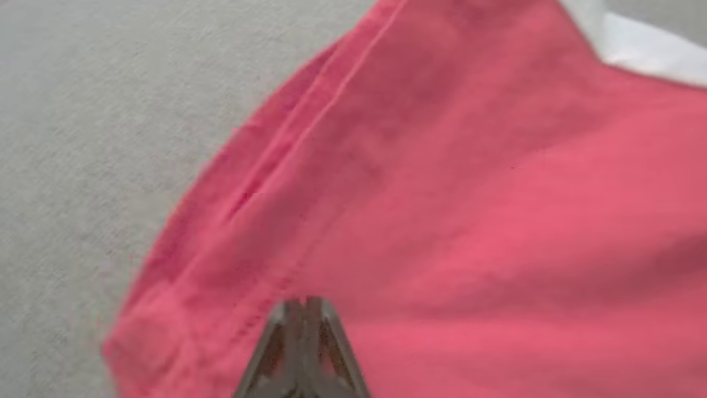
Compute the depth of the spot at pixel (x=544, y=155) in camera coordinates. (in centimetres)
about 12.1 centimetres

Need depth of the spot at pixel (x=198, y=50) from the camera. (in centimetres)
about 26.9 centimetres

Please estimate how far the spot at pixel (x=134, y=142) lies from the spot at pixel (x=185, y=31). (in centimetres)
about 9.2 centimetres

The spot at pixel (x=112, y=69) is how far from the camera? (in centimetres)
about 27.3 centimetres

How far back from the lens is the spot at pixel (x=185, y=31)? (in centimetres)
about 28.7 centimetres

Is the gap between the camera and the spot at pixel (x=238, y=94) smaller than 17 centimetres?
no

